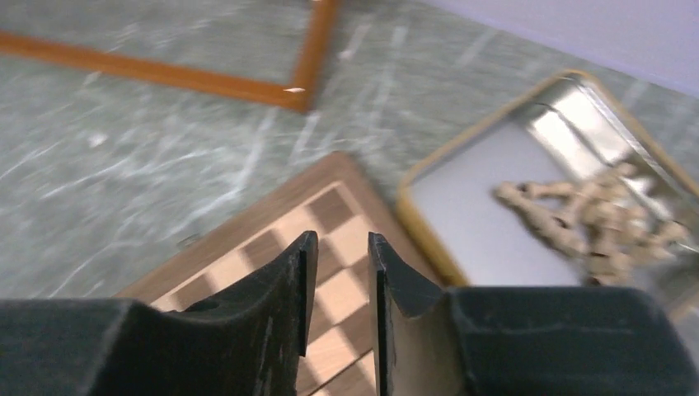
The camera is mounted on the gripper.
How far back from the lens is the spot at pixel (449, 87)? Answer: 34.5 cm
The spot at pixel (583, 314) vs the metal tin located at (486, 206), which is nearer the lens? Answer: the spot at pixel (583, 314)
the depth at the spot at pixel (651, 53)? Answer: 32.6 cm
Depth estimate for the spot at pixel (385, 30), please. Answer: 36.4 cm
What depth does the camera see the spot at pixel (58, 27) at? Answer: 37.1 cm
